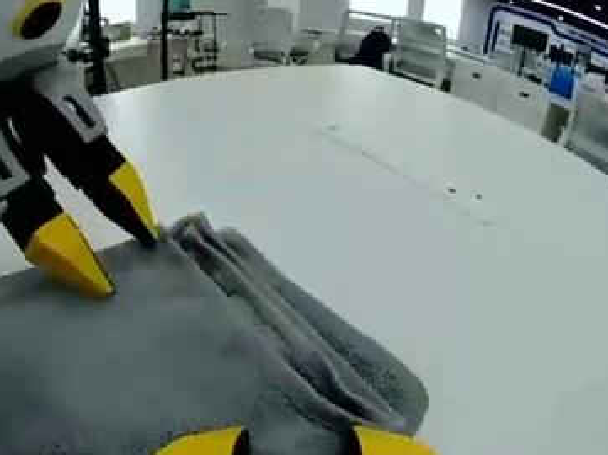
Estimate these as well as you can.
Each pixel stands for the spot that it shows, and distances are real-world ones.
[INFO] the point at (256,22) to the point at (145,128) dist: 11.3 ft
[INFO] the point at (256,22) depth value: 10.7 ft
[INFO] camera depth of the point at (549,86): 8.0 ft
[INFO] the point at (403,449) observed depth: 0.3 ft
[INFO] closest between the point at (364,86) and the point at (544,113): the point at (364,86)
[INFO] range to the point at (145,128): 1.6 ft
